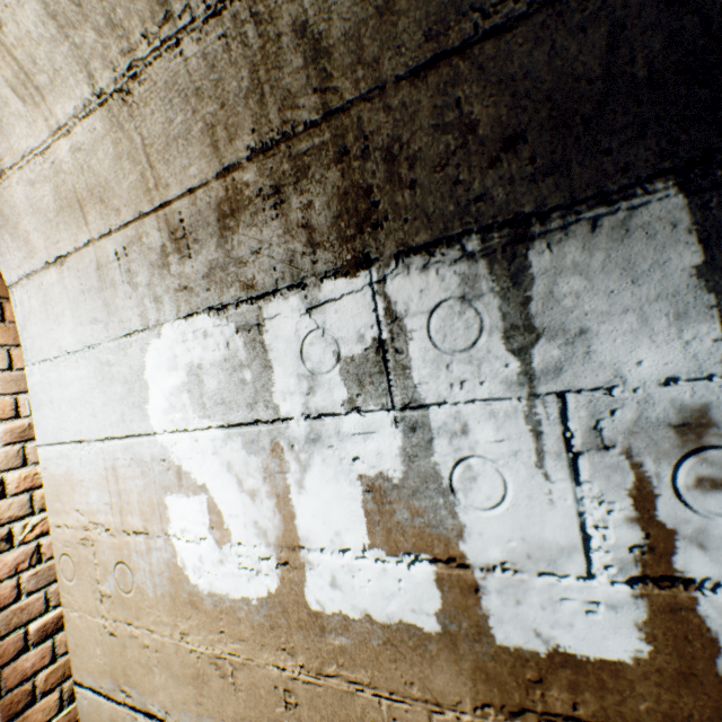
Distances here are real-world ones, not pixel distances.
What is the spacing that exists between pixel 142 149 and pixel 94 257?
426mm

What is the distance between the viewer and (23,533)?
1415 mm

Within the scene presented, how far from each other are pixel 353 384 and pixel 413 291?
25cm

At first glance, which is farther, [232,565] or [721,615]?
[232,565]

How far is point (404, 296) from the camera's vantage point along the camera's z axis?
2.55 feet

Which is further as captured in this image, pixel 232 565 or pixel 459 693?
pixel 232 565

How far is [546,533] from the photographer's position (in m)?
0.69

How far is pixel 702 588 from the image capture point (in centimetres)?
59

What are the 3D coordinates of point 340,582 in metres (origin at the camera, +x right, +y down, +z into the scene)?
(-0.05, 0.55, 0.89)

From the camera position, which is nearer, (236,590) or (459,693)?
(459,693)

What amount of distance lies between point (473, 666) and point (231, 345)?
0.94 m

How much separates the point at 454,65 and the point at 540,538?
922 mm

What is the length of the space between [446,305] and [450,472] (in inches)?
13.7

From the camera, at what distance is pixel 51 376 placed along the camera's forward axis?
4.65 feet

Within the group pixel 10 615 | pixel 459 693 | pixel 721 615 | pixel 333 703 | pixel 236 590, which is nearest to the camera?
pixel 721 615

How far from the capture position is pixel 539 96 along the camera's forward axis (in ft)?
2.10

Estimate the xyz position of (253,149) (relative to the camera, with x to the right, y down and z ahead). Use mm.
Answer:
(-270, -529, 903)

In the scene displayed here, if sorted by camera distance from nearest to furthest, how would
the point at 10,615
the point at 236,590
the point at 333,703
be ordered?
the point at 333,703 < the point at 236,590 < the point at 10,615

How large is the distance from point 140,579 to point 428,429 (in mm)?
1189

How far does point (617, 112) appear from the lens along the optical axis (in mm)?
599

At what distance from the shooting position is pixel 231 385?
1010 millimetres

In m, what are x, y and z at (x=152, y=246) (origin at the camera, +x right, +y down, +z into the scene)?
(-0.64, -0.35, 1.10)

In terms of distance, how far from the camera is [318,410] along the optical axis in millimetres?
891
